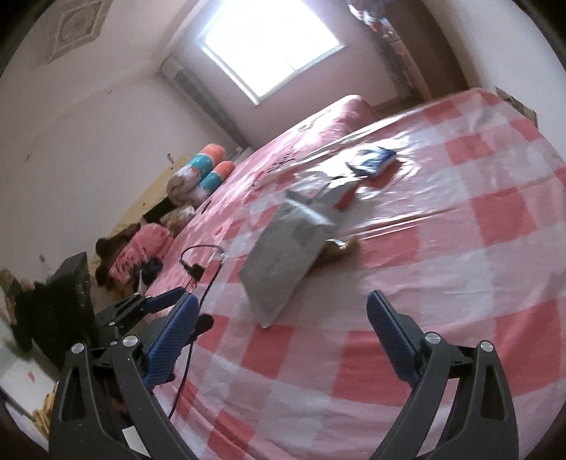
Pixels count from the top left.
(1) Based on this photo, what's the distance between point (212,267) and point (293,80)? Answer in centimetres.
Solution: About 258.7cm apart.
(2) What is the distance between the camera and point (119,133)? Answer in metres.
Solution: 1.871m, roughly.
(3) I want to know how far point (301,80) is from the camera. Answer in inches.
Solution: 83.3in or so.
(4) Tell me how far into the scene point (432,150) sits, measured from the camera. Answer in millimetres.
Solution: It's 214mm away.
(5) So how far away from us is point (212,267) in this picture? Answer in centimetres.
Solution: 41.5cm or so.
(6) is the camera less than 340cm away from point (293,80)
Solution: Yes
